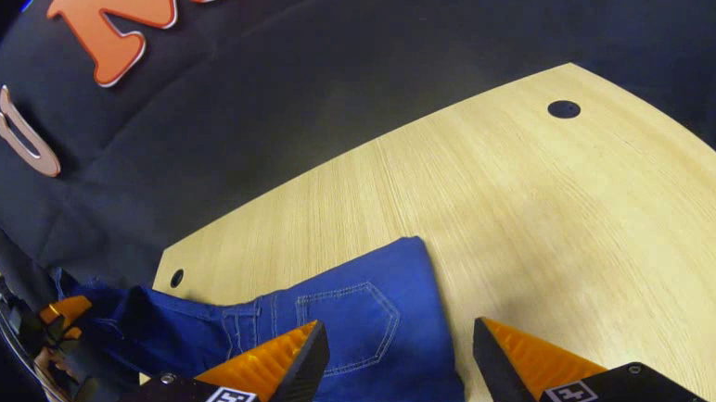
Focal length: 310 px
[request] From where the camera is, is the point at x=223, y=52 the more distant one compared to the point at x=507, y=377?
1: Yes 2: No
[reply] 1
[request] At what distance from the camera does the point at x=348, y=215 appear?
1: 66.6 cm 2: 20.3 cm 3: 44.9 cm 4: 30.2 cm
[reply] 3
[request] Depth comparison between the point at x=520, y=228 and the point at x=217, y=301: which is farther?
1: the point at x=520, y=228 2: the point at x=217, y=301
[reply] 2
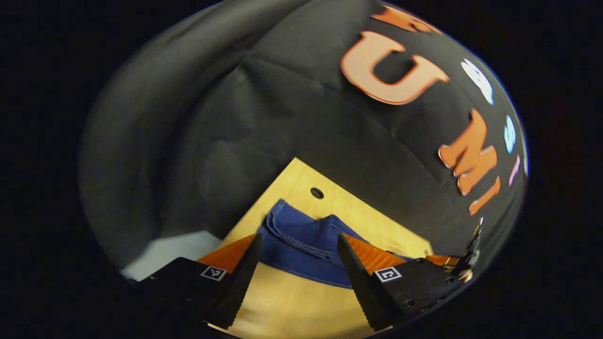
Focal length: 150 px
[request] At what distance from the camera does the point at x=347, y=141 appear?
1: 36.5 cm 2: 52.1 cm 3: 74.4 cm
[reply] 2
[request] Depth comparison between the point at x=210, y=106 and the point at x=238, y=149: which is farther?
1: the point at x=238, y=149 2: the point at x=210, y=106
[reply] 1
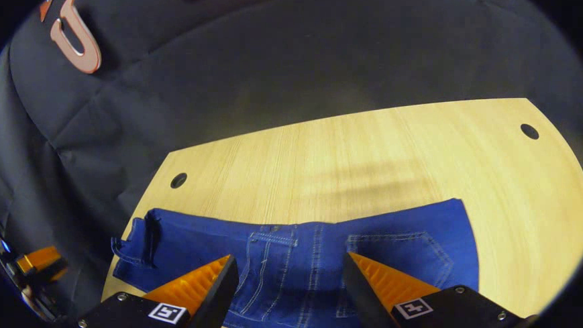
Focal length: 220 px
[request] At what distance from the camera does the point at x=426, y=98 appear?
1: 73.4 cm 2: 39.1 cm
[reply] 2
